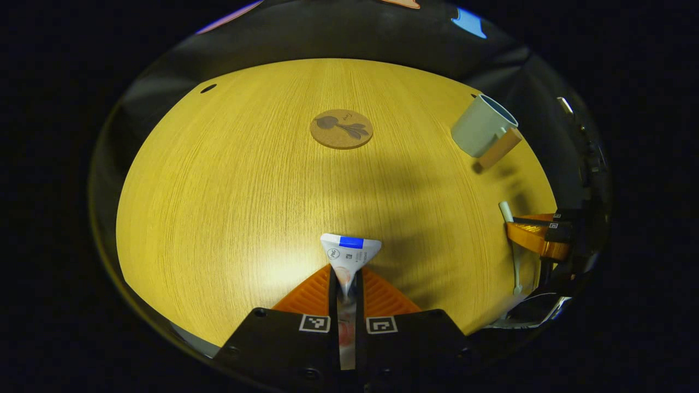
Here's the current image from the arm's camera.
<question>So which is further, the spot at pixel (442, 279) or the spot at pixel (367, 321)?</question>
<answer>The spot at pixel (442, 279)</answer>
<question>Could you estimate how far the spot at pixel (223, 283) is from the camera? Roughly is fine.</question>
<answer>Approximately 0.12 metres</answer>
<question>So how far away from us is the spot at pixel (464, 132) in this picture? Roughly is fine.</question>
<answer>Approximately 0.21 metres</answer>
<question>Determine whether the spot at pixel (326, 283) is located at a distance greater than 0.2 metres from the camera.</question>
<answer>Nope</answer>
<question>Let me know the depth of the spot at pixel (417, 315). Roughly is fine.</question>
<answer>Approximately 0.07 metres</answer>
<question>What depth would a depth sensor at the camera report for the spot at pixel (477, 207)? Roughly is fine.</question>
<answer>Approximately 0.19 metres</answer>
